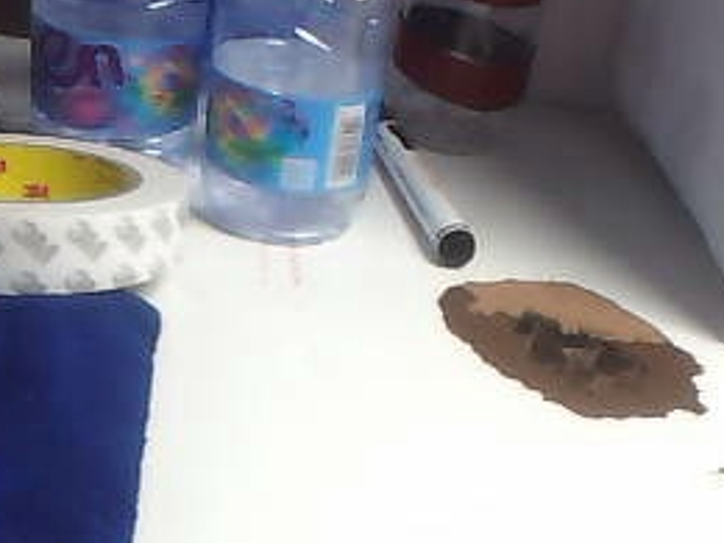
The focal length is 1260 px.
Question: is pixel (366,360) more distant from the lens than pixel (491,51)
Write 1 for yes and 0 for no.
Answer: 0

